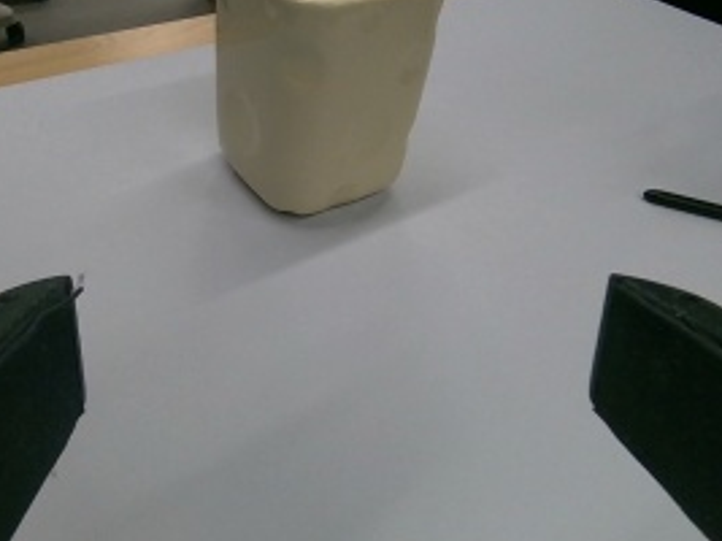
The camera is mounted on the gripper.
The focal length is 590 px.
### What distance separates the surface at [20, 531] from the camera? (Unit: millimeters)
roughly 162 millimeters

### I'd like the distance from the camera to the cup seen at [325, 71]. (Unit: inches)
roughly 9.1 inches

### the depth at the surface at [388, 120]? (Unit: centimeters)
roughly 27.1 centimeters

